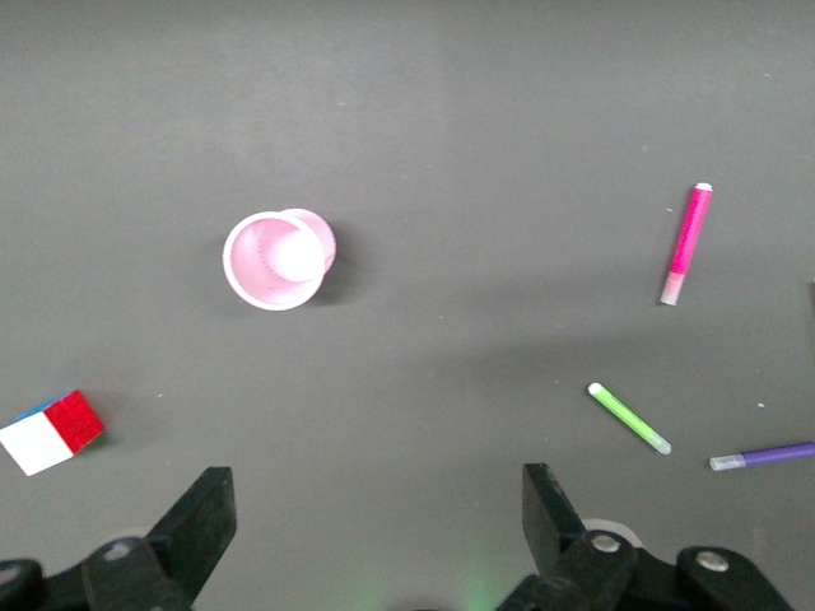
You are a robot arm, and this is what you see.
How far does the hand need to go straight ahead to be even with the cup @ (278, 253)? Round it.
Answer: 15 inches
Test item: indicate whether the cup @ (278, 253) is located left or right of the gripper.
Answer: Left
Looking at the wrist camera feed, what's the up/down separation between the cup @ (278, 253) and the gripper's pointing line? Round it.
Answer: 4 inches up
